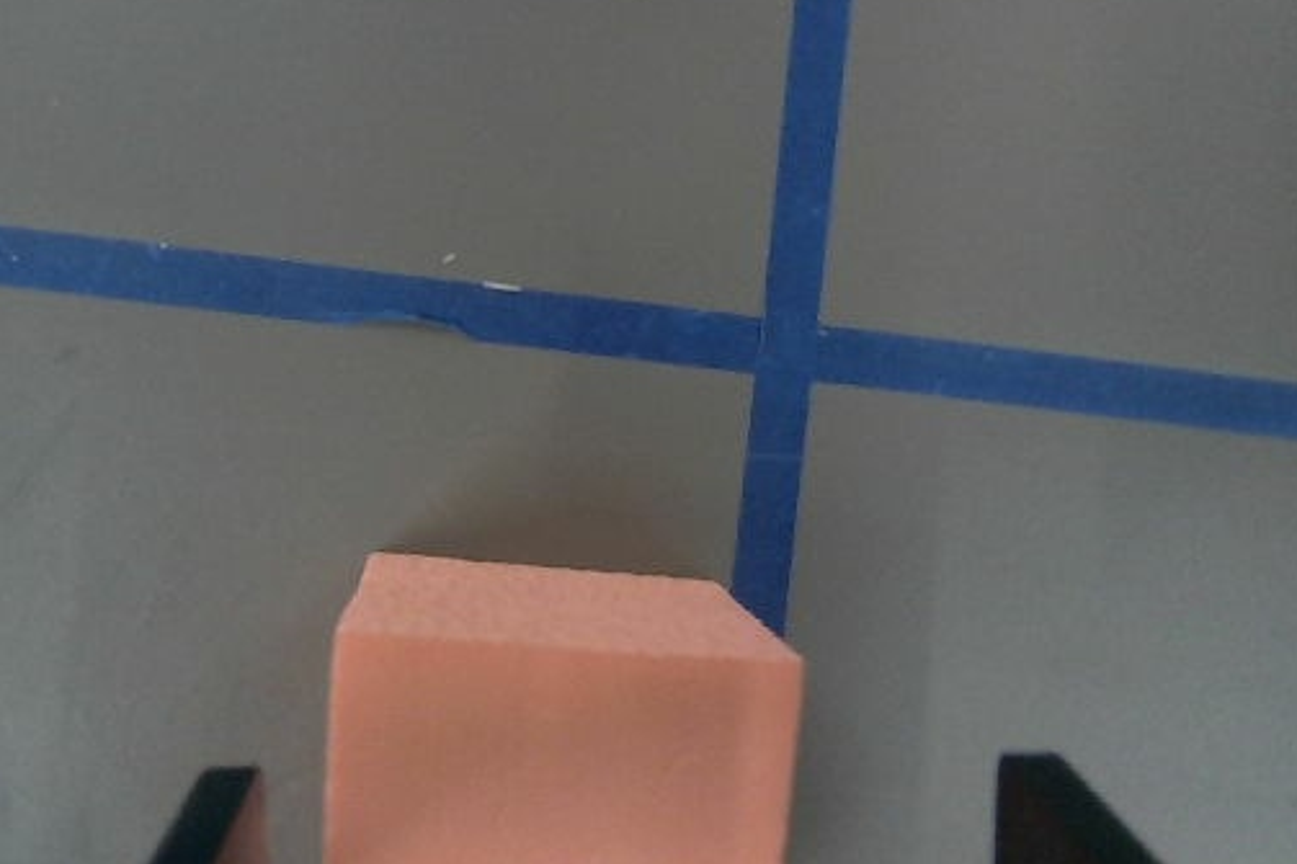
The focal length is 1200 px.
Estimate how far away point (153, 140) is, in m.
0.199
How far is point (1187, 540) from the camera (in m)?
0.209
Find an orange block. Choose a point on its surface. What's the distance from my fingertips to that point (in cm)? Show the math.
Where the fingertips would meet: at (623, 788), depth ≈ 16.0 cm
Orange block: at (560, 741), depth ≈ 14.4 cm
Forward = object depth - fingertip depth = 14.4 - 16.0 = -1.6 cm
Right of the fingertips ≈ -0.9 cm
Down from the fingertips ≈ -1.2 cm
Total distance = √(forward² + right² + down²) = √((-1.6)² + (-0.9)² + (-1.2)²) = 2.2 cm
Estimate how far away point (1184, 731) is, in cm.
20.8
